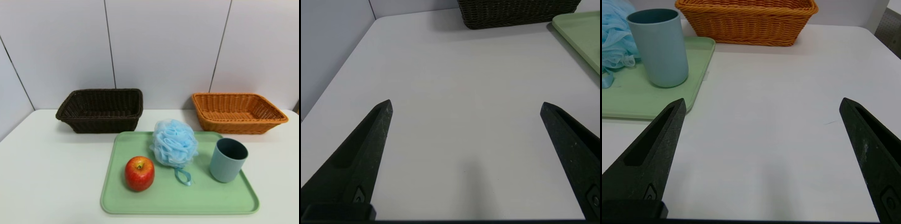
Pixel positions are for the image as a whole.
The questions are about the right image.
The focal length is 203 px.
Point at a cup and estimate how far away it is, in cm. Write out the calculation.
Position in the image: (659, 47)
Opposite edges: (639, 52), (685, 44)
Span in the image = √((685 − 639)² + (52 − 44)²) = 47 px
Actual span ≈ 6.4 cm
Distance from the camera = focal length × actual span ÷ span in the image = 203 × 6.4 ÷ 47 = 27.6 cm
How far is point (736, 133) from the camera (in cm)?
26.0
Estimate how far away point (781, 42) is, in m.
0.45
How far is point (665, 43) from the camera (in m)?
0.27
